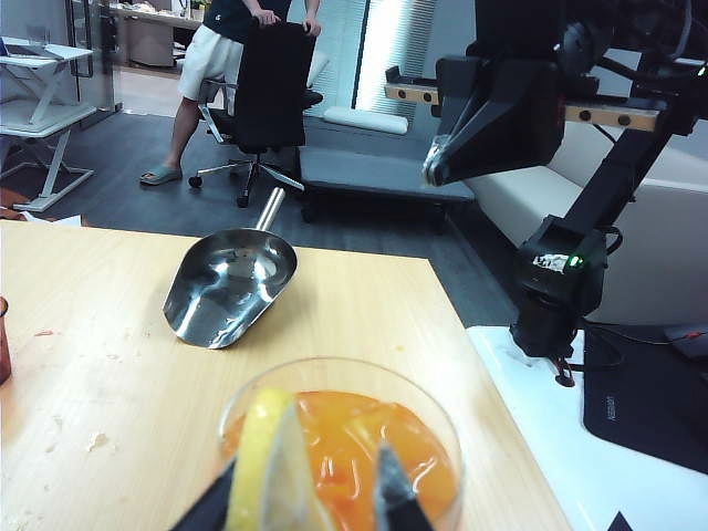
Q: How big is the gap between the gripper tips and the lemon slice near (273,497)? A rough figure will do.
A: Something like 1 centimetre.
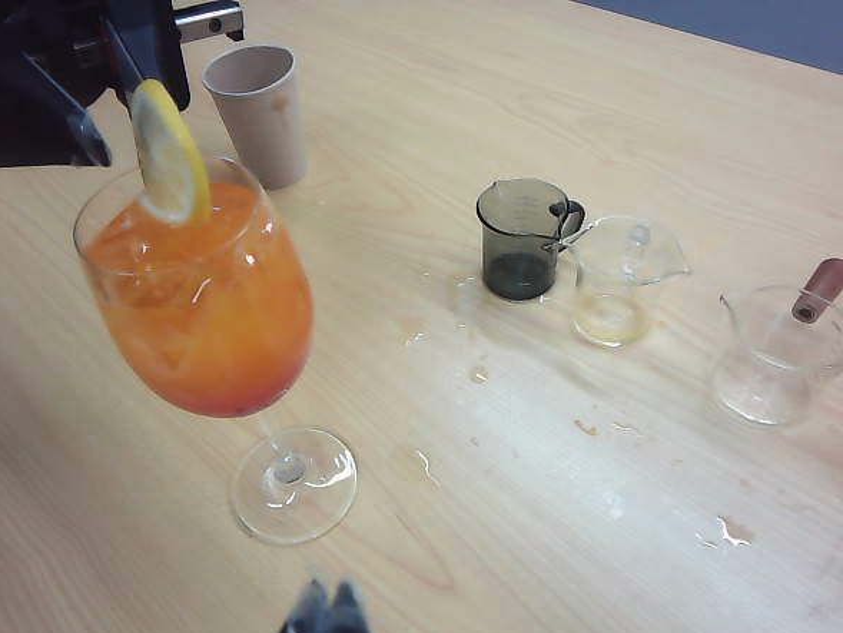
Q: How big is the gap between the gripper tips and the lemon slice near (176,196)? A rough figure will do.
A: Something like 18 centimetres.
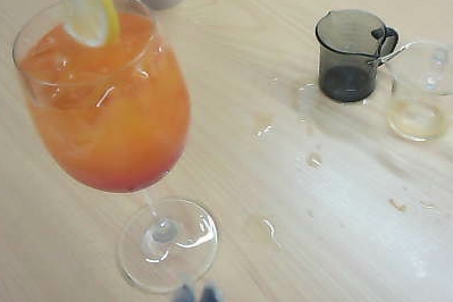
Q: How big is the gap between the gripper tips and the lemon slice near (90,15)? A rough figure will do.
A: Something like 18 centimetres.
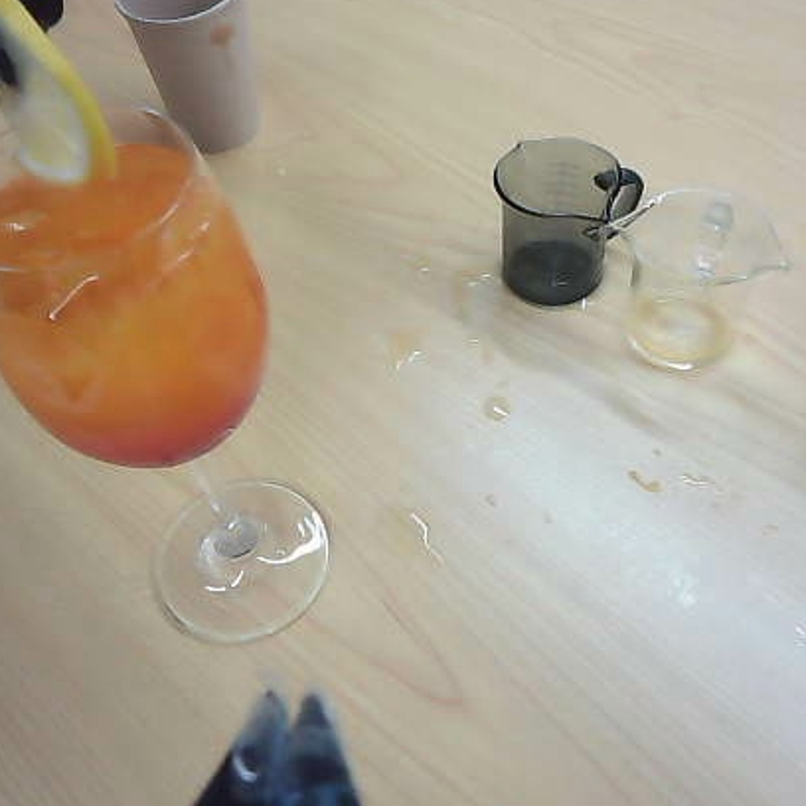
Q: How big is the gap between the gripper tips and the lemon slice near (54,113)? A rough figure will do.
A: Something like 18 centimetres.
